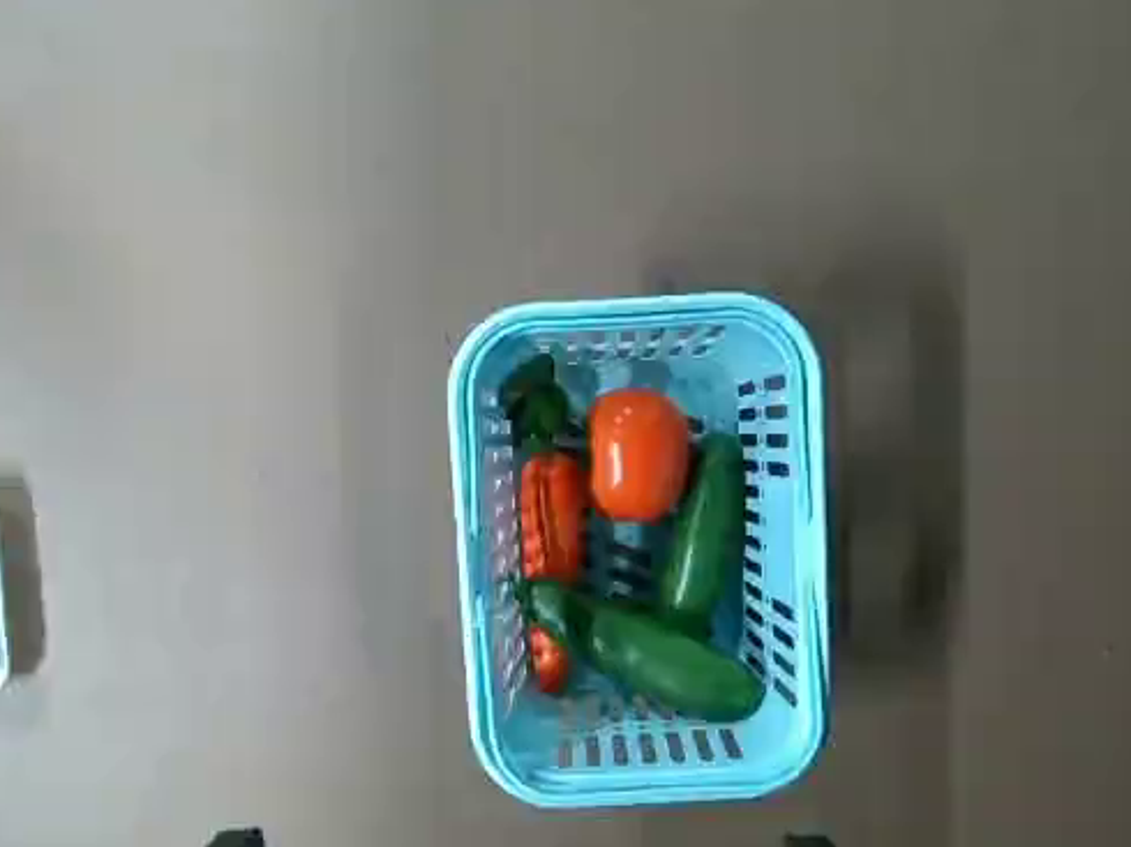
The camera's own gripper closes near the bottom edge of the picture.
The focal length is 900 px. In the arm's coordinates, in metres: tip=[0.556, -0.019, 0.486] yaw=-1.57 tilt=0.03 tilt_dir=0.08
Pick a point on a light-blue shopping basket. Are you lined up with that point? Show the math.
Light-blue shopping basket: pixel (490, 746)
Where the gripper would land: (571, 556)
Error right in the image ≈ -0.044 m
Error up in the image ≈ -0.090 m
Image right, in the arm's axes = (cos(yaw), sin(yaw)) = (cos(-1.57), sin(-1.57)) = (0.001, -1.000)
Image up, in the arm's axes = (-sin(yaw), cos(yaw)) = (1.000, 0.001)
Move = error right × image right + error up × image up = -0.044 × (0.001, -1.000) + (-0.090) × (1.000, 0.001) = (-0.090, 0.044) m
Goal = tip + move = (0.556, -0.019) + (-0.090, 0.044) = (0.466, 0.025) m
Distance to move = √((-0.090)² + 0.044²) = 0.100 m
Lined up (within 0.02 m)? 0.100 ≥ 0.02, so no
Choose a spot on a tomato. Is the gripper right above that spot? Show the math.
Tomato: pixel (640, 451)
Where the gripper would land: (571, 556)
Error right in the image ≈ 0.043 m
Error up in the image ≈ 0.069 m
Image right, in the arm's axes = (cos(yaw), sin(yaw)) = (cos(-1.57), sin(-1.57)) = (0.001, -1.000)
Image up, in the arm's axes = (-sin(yaw), cos(yaw)) = (1.000, 0.001)
Move = error right × image right + error up × image up = 0.043 × (0.001, -1.000) + 0.069 × (1.000, 0.001) = (0.069, -0.043) m
Goal = tip + move = (0.556, -0.019) + (0.069, -0.043) = (0.625, -0.062) m
Distance to move = √(0.069² + (-0.043)²) = 0.081 m
Lined up (within 0.02 m)? 0.081 ≥ 0.02, so no
